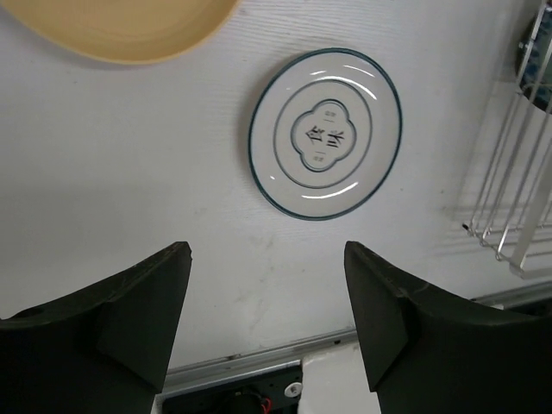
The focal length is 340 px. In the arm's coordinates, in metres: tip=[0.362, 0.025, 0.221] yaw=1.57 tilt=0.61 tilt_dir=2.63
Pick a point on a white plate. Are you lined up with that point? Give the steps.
White plate: pixel (326, 128)
Spot straight below the gripper: (203, 157)
Offset right in the picture ≈ 0.131 m
Offset up in the picture ≈ 0.022 m
Picture right, in the arm's axes = (cos(yaw), sin(yaw)) = (cos(1.57), sin(1.57)) = (0.001, 1.000)
Picture up, in the arm's axes = (-sin(yaw), cos(yaw)) = (-1.000, 0.001)
Move = offset right × picture right + offset up × picture up = 0.131 × (0.001, 1.000) + 0.022 × (-1.000, 0.001) = (-0.022, 0.131) m
Goal = tip + move = (0.362, 0.025) + (-0.022, 0.131) = (0.340, 0.156) m
Length of the move = √((-0.022)² + 0.131²) = 0.133 m
Lined up (within 0.02 m)? 0.133 ≥ 0.02, so no
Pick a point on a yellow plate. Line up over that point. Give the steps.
Yellow plate: pixel (131, 32)
Spot straight below the gripper: (203, 157)
Offset right in the picture ≈ -0.050 m
Offset up in the picture ≈ 0.107 m
Picture right, in the arm's axes = (cos(yaw), sin(yaw)) = (cos(1.57), sin(1.57)) = (0.001, 1.000)
Picture up, in the arm's axes = (-sin(yaw), cos(yaw)) = (-1.000, 0.001)
Move = offset right × picture right + offset up × picture up = -0.050 × (0.001, 1.000) + 0.107 × (-1.000, 0.001) = (-0.107, -0.050) m
Goal = tip + move = (0.362, 0.025) + (-0.107, -0.050) = (0.255, -0.025) m
Length of the move = √((-0.107)² + (-0.050)²) = 0.118 m
Lined up to begin with (within 0.02 m)? 0.118 ≥ 0.02, so no
